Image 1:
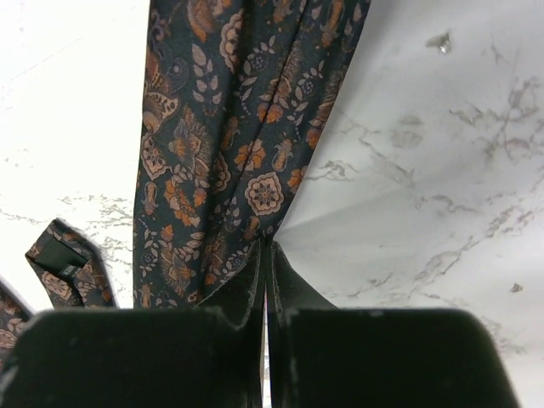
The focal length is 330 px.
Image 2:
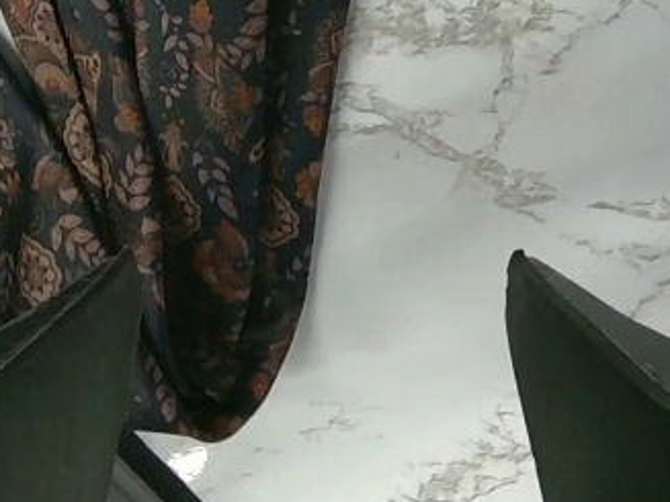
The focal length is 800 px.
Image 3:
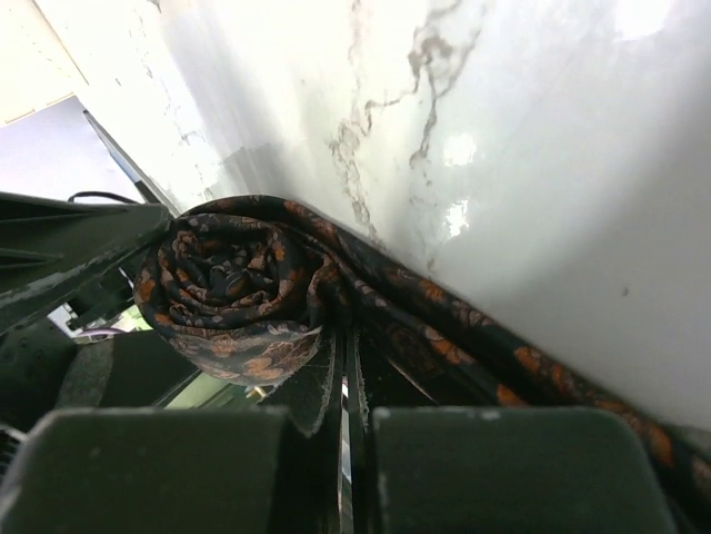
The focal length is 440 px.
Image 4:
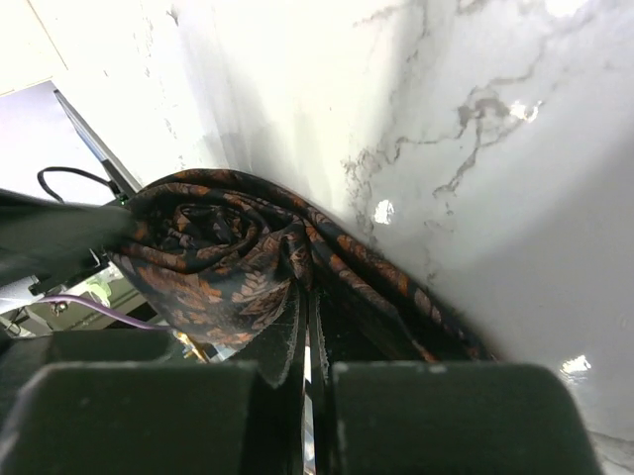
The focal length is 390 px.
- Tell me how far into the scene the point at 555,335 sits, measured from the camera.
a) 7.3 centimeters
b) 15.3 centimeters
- a) 7.3 centimeters
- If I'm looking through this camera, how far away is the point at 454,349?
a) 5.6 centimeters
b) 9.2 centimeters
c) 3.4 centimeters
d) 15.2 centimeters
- b) 9.2 centimeters
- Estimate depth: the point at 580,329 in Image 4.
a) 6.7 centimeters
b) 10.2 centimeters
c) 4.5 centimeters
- a) 6.7 centimeters
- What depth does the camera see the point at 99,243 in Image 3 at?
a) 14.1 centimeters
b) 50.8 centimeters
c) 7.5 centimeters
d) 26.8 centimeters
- a) 14.1 centimeters
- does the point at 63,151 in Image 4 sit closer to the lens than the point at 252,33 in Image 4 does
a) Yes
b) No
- b) No
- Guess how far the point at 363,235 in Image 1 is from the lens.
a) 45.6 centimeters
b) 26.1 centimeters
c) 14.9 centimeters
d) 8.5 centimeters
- c) 14.9 centimeters
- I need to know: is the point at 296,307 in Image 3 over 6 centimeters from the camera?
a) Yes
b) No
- a) Yes
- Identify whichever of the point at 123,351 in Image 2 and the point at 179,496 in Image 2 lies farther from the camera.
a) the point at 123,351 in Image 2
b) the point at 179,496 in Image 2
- b) the point at 179,496 in Image 2
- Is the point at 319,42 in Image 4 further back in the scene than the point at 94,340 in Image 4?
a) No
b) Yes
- a) No
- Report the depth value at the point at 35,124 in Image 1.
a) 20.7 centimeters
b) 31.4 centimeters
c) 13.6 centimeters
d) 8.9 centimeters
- c) 13.6 centimeters
